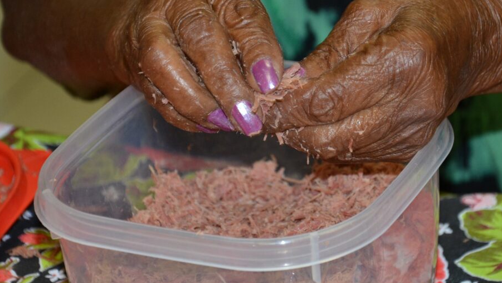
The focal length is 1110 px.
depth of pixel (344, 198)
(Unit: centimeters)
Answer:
62.7 cm
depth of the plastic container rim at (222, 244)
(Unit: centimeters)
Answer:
52.3 cm
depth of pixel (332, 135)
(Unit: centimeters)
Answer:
56.4 cm
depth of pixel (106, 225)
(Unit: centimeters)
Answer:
54.0 cm
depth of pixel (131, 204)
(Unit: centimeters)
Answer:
65.5 cm
